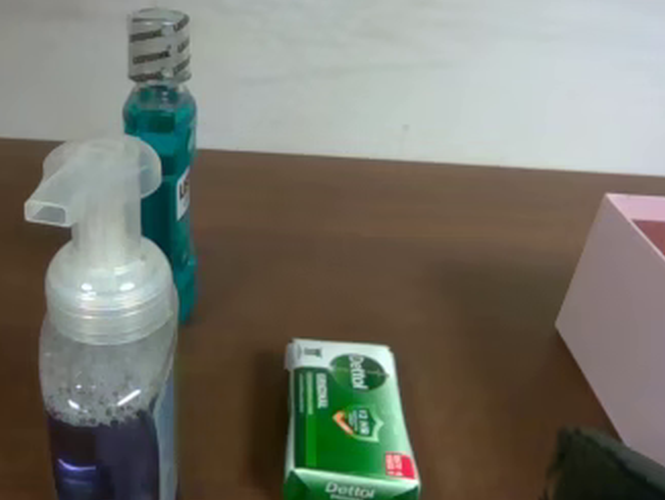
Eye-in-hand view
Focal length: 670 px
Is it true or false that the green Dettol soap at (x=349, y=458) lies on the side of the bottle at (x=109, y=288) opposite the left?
true
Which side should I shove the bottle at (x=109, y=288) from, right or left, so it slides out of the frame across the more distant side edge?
left
